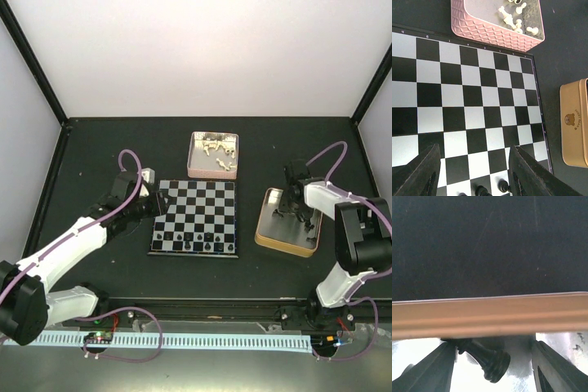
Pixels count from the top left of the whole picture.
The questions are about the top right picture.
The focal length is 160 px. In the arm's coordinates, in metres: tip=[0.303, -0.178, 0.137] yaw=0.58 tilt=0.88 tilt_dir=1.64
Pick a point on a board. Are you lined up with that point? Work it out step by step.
Board: pixel (462, 98)
Going straight down, the gripper lands at: (427, 149)
Gap right in the picture ≈ 0.040 m
Gap up in the picture ≈ 0.069 m
Picture right, in the arm's axes = (cos(yaw), sin(yaw)) = (cos(0.58), sin(0.58)) = (0.836, 0.548)
Picture up, in the arm's axes = (-sin(yaw), cos(yaw)) = (-0.548, 0.836)
Move = gap right × picture right + gap up × picture up = 0.040 × (0.836, 0.548) + 0.069 × (-0.548, 0.836) = (-0.004, 0.080) m
Target = tip + move = (0.303, -0.178) + (-0.004, 0.080) = (0.299, -0.098) m
Distance to move = √((-0.004)² + 0.080²) = 0.080 m
Lined up (within 0.02 m)? 0.080 ≥ 0.02, so no
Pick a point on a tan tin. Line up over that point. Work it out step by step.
Tan tin: pixel (575, 123)
Going straight down, the gripper lands at: (427, 149)
Gap right in the picture ≈ 0.286 m
Gap up in the picture ≈ 0.050 m
Picture right, in the arm's axes = (cos(yaw), sin(yaw)) = (cos(0.58), sin(0.58)) = (0.836, 0.548)
Picture up, in the arm's axes = (-sin(yaw), cos(yaw)) = (-0.548, 0.836)
Move = gap right × picture right + gap up × picture up = 0.286 × (0.836, 0.548) + 0.050 × (-0.548, 0.836) = (0.212, 0.199) m
Target = tip + move = (0.303, -0.178) + (0.212, 0.199) = (0.515, 0.021) m
Distance to move = √(0.212² + 0.199²) = 0.291 m
Lined up already (within 0.02 m)? 0.291 ≥ 0.02, so no
